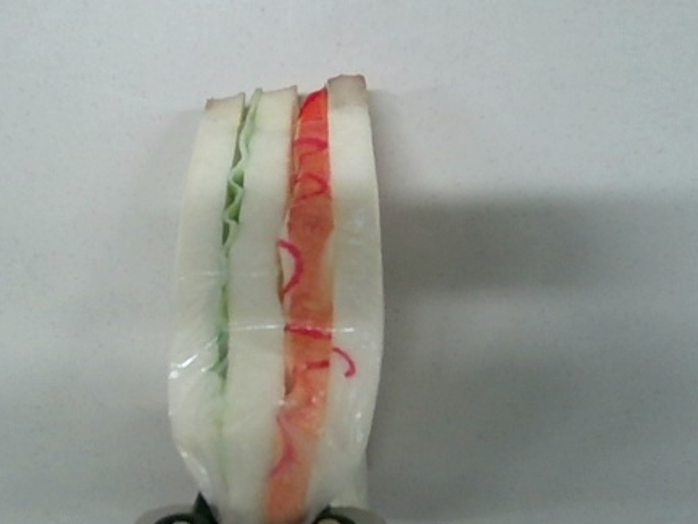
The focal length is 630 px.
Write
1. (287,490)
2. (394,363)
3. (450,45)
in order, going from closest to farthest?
(287,490) < (450,45) < (394,363)

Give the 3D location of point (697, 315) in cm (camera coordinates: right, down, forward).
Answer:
(11.6, 1.8, 21.2)

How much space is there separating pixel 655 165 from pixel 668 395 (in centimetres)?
8.0

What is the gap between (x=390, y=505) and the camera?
0.756 ft

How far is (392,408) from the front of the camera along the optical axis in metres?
0.220

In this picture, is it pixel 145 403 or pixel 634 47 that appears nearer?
pixel 634 47

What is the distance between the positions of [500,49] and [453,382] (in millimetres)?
110

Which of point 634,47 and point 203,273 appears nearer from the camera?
point 203,273

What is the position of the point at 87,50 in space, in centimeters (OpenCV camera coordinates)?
(-8.1, -6.6, 19.2)

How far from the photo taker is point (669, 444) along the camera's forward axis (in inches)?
8.80

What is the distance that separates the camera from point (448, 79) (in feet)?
0.637

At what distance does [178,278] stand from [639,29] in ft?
0.502

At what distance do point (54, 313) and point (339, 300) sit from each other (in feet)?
0.416

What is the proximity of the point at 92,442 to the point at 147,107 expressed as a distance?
12.4 centimetres

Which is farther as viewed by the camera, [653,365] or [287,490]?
[653,365]

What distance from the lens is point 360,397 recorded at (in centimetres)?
13.1

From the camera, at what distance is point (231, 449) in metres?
0.123

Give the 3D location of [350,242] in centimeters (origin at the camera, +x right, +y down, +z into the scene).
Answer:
(0.0, -0.4, 14.3)

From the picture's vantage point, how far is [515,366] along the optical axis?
0.711ft

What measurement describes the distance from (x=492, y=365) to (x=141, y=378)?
0.406 feet

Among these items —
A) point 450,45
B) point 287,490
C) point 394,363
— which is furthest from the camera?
point 394,363

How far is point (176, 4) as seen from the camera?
189mm

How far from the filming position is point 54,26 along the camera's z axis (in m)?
0.190
